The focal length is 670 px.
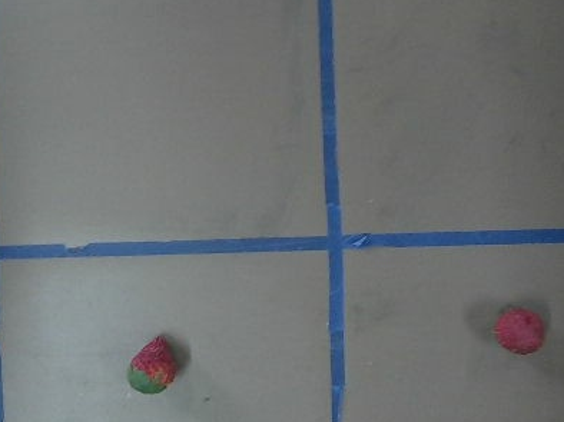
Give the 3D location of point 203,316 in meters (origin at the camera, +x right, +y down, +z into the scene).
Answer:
(-0.055, 0.075, 0.465)

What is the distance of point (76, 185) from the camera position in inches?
18.26

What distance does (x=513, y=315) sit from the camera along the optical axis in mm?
445

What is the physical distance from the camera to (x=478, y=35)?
461 millimetres

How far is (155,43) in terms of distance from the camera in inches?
18.19

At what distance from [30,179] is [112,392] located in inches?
6.37

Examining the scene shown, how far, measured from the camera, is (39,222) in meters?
0.464

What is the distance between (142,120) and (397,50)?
183mm

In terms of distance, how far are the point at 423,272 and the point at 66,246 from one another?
25.1 centimetres

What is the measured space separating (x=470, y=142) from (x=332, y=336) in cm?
16.5

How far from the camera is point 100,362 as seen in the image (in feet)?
1.529

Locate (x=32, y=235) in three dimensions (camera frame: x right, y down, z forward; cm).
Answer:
(-17.7, 1.7, 46.4)

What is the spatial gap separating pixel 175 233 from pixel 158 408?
0.410 ft

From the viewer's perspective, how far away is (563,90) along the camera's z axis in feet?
1.516

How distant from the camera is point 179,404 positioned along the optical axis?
0.467 meters

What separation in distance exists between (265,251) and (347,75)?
13.4 centimetres

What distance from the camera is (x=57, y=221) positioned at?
46.4 cm

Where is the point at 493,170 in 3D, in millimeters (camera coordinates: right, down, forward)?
(145, -28, 463)
